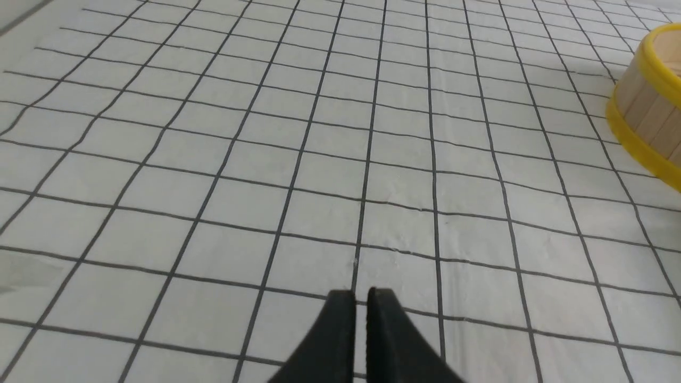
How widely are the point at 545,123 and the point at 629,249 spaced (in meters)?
0.139

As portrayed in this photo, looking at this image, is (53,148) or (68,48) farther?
(68,48)

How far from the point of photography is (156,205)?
0.942 feet

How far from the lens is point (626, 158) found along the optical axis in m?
0.385

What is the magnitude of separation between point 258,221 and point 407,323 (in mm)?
204

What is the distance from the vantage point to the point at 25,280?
241 millimetres

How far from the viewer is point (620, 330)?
10.34 inches

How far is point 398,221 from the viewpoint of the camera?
0.302 m

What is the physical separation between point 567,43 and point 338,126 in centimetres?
32.7

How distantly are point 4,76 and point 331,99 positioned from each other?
248mm

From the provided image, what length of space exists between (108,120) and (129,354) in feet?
0.607

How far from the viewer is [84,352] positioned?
0.218 meters

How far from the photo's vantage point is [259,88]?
395 millimetres

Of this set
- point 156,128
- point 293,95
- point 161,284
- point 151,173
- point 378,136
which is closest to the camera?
point 161,284

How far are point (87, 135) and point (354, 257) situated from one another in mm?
200

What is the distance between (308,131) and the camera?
360 mm

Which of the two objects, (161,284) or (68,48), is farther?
(68,48)

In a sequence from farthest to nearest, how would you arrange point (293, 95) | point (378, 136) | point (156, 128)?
point (293, 95)
point (378, 136)
point (156, 128)

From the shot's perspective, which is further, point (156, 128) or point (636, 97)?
point (636, 97)

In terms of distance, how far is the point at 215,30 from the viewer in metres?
0.458

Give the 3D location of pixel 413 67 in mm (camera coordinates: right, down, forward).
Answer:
(66, -123, 455)

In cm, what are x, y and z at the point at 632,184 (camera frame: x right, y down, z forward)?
(21.5, -1.0, 36.0)

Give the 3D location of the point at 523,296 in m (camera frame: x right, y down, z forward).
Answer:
(0.101, 0.056, 0.272)
